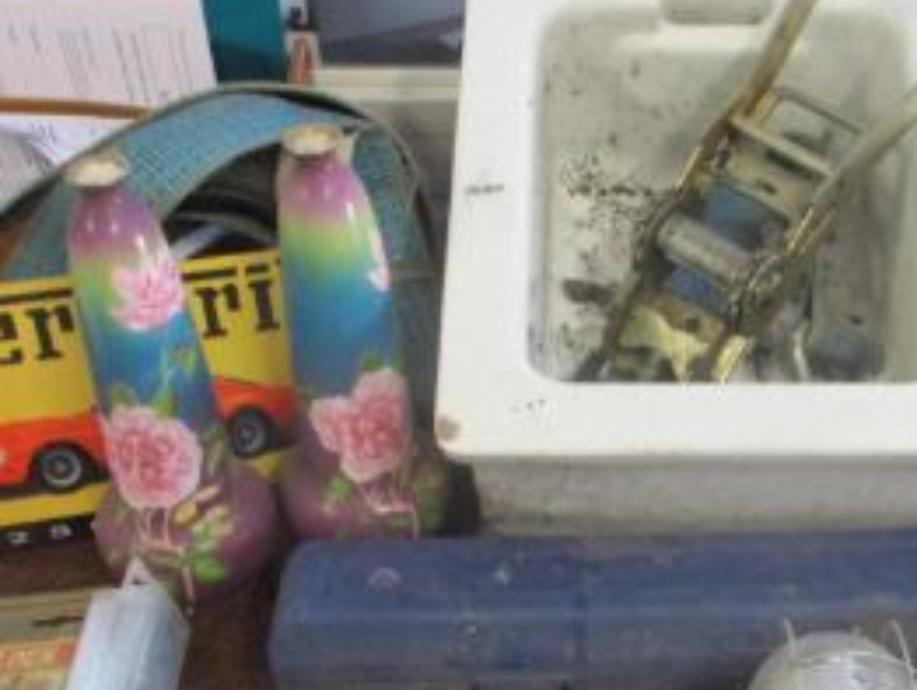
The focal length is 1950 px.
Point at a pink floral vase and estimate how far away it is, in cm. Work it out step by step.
Location: (155, 404)
Edges: (89, 159), (208, 597)
Apparent span = sqrt((208 - 89)**2 + (597 - 159)**2) = 454 px
Actual span ~ 22.3 cm
Distance from the camera = focal length * actual span / apparent span = 1950 * 22.3 / 454 = 95.8 cm
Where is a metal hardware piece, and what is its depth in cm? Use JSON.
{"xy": [771, 187], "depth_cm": 107.9}
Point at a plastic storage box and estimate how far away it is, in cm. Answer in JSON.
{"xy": [719, 607], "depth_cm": 95.8}
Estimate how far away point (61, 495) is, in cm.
105.0
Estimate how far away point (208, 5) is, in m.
1.101
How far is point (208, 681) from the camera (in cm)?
100.2
